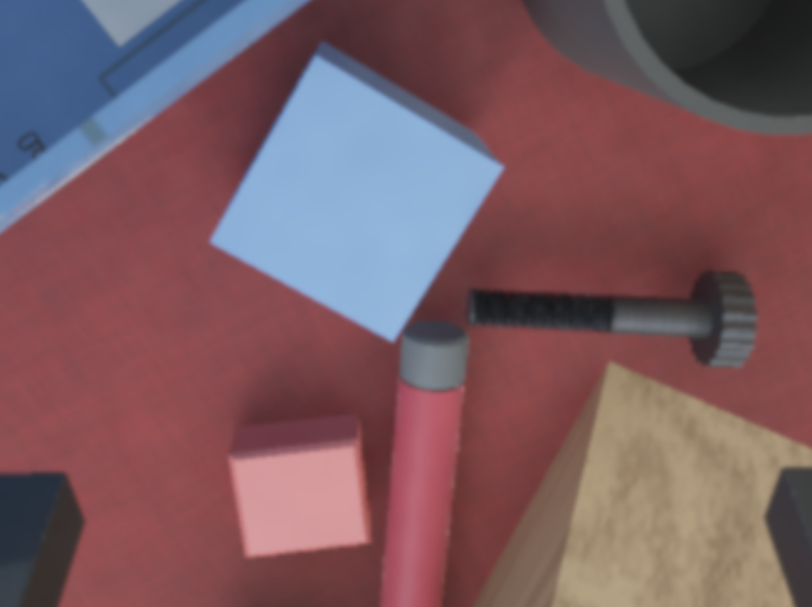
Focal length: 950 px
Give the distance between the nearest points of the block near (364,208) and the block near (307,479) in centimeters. approximately 3.8cm
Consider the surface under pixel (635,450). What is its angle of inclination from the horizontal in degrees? approximately 38 degrees
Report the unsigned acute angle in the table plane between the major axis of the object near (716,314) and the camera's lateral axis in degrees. approximately 4 degrees
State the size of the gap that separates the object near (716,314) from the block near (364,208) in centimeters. approximately 1.7cm
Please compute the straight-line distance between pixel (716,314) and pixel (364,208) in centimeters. approximately 9.5cm
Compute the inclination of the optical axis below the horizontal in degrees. approximately 70 degrees
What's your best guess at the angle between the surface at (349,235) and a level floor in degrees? approximately 0 degrees
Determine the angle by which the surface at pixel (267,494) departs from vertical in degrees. approximately 90 degrees
